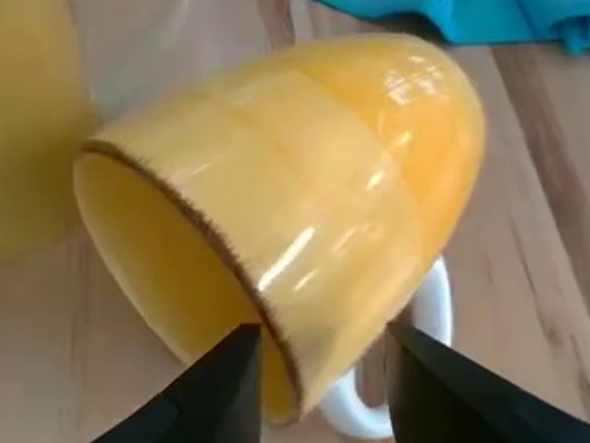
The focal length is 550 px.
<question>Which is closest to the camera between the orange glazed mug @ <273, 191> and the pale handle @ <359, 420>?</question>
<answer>It's the orange glazed mug.</answer>
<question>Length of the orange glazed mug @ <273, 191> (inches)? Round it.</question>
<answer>About 4 inches.</answer>
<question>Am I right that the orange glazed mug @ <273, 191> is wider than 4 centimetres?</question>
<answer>yep</answer>
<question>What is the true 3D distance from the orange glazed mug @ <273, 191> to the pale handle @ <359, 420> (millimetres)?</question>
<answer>Close to 88 millimetres.</answer>
